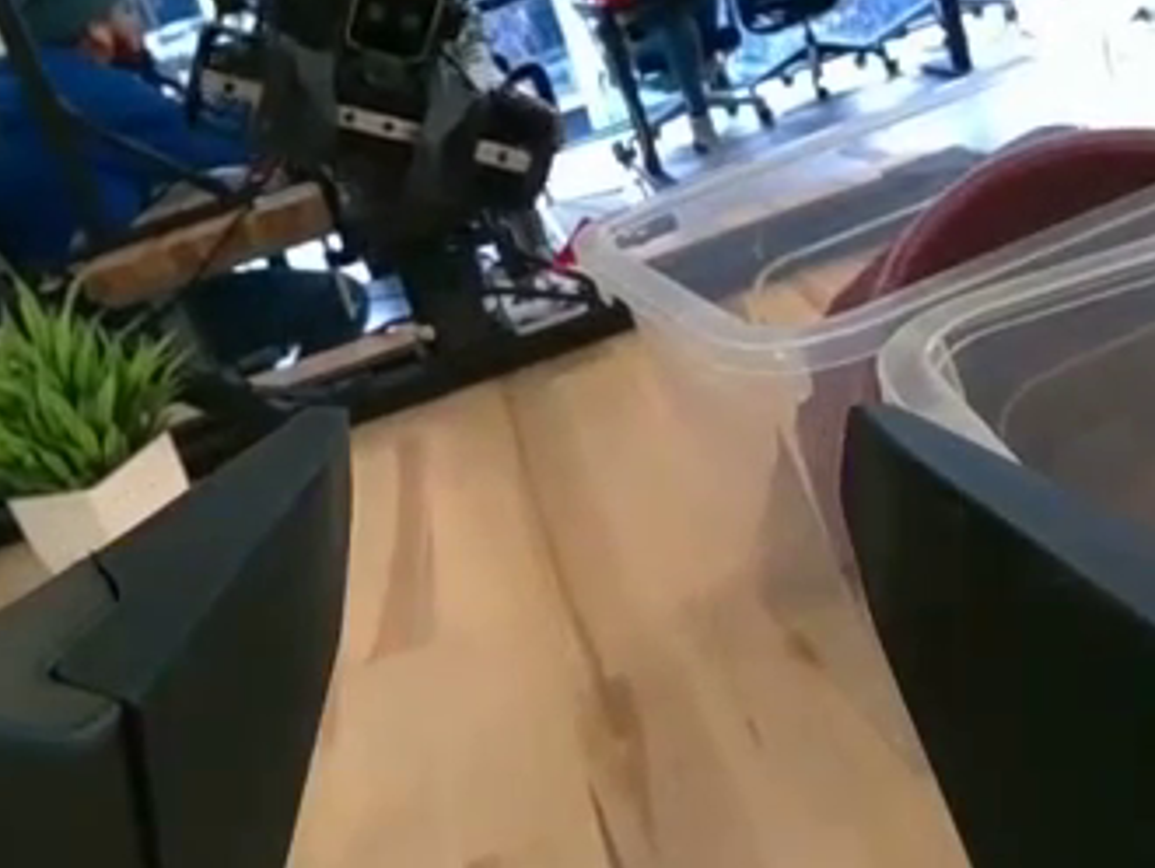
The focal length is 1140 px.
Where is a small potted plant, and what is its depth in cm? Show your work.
Pixel: (54, 449)
Endpoints: (10, 509), (128, 335)
Apparent span = √((128 - 10)² + (509 - 335)²) = 210 px
Physical span ≈ 10.8 cm
Depth = focal length · physical span / apparent span = 1140 · 10.8 / 210 = 58.6 cm
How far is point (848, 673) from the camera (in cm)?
37.7
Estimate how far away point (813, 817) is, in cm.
32.5
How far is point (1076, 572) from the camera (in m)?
0.072
